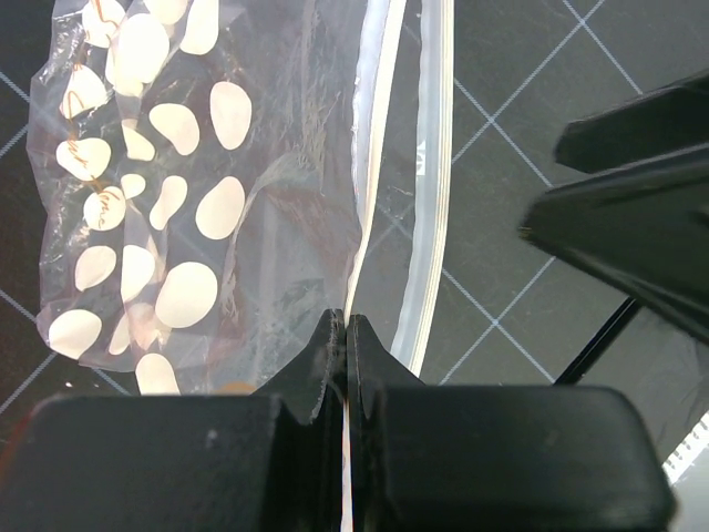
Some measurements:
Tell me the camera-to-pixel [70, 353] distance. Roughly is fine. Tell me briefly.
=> Measured from the camera, pixel [70, 353] is 282 millimetres away.
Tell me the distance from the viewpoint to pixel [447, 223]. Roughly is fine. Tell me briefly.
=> The z-distance from the camera to pixel [447, 223] is 318 millimetres.
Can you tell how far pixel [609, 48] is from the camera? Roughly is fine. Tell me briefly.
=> The distance between the lens and pixel [609, 48] is 328 millimetres.
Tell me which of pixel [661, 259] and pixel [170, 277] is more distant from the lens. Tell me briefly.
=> In this photo, of pixel [661, 259] and pixel [170, 277], the more distant one is pixel [170, 277].
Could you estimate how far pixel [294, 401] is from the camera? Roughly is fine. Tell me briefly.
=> The estimated depth of pixel [294, 401] from the camera is 75 millimetres.
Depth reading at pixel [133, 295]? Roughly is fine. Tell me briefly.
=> The camera sees pixel [133, 295] at a depth of 274 millimetres.
